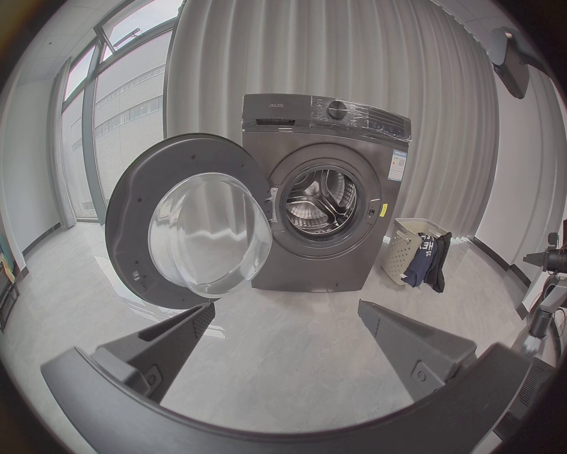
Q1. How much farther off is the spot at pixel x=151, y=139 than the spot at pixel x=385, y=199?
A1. The spot at pixel x=151, y=139 sits 0.43 m further back.

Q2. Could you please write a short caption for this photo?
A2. A wide-angle view from a gripper facing a front-loading appliance in a bright, curtained room.

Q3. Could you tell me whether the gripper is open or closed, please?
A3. It is open.

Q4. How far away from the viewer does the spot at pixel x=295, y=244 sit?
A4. I'd say 0.62 m.

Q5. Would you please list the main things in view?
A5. In view are a dark washing machine, a beige basket with dark clothes, grey curtains, tall windows, a shiny pale floor and a black gripper.

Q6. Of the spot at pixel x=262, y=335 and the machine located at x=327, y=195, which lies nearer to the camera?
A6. Looks like the spot at pixel x=262, y=335.

